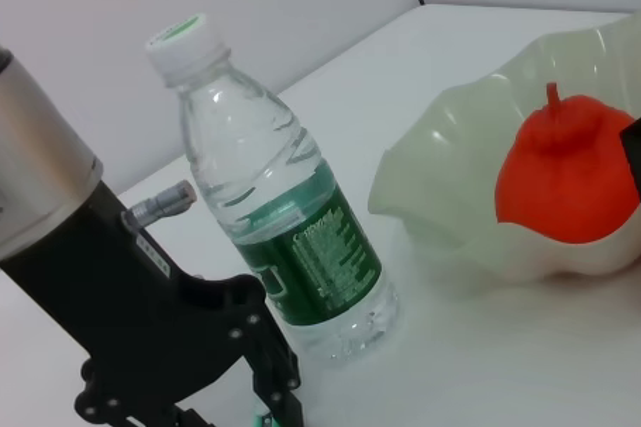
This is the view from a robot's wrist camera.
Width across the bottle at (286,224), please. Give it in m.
0.057 m
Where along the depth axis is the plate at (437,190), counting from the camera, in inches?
19.1 in
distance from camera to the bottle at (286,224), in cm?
39.4 cm
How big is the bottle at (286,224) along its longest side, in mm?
177 mm
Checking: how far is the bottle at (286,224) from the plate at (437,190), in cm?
11.8 cm
